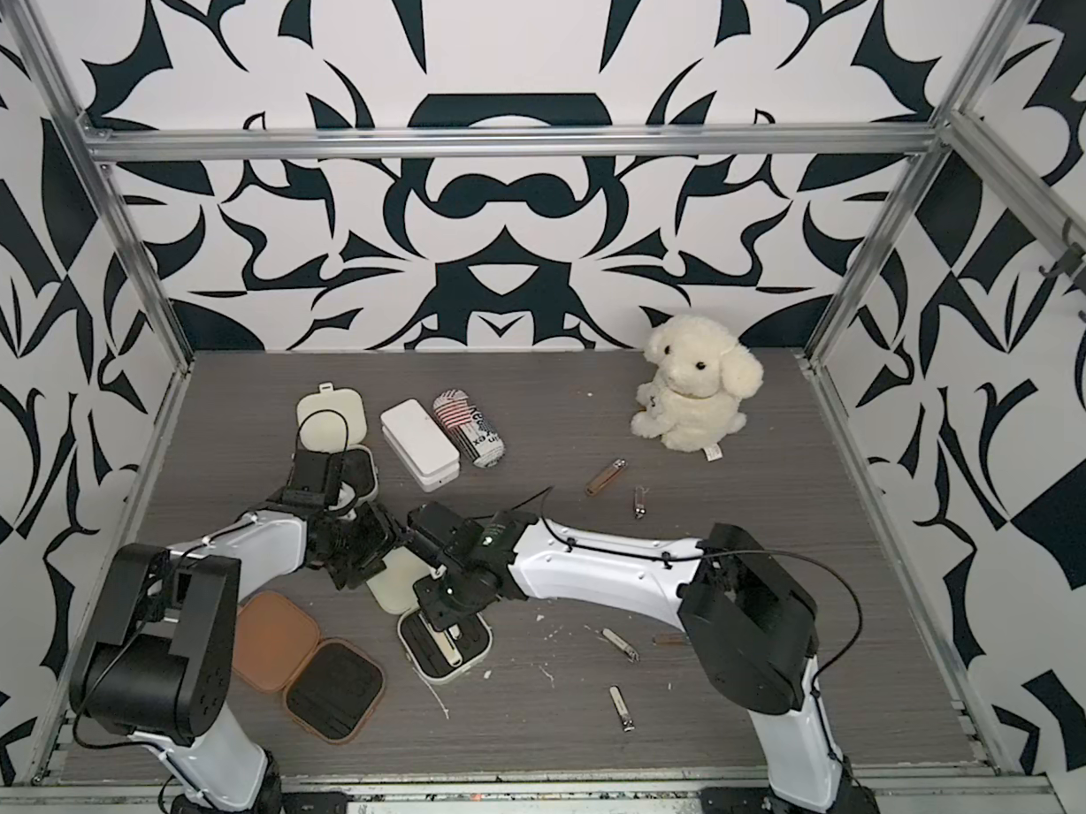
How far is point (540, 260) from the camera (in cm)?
112.8
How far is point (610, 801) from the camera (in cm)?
79.0
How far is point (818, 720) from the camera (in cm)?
58.8
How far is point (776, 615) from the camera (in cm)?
53.3
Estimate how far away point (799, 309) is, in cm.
120.6
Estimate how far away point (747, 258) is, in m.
1.128
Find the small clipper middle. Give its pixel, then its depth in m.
(630, 652), 0.878 m
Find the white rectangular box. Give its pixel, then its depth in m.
(407, 425), 1.067 m
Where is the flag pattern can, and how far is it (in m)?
(455, 409), 1.098 m
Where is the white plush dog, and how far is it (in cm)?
(701, 376), 96.1 cm
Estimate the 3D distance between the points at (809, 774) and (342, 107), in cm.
95.1
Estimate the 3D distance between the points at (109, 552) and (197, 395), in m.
0.302
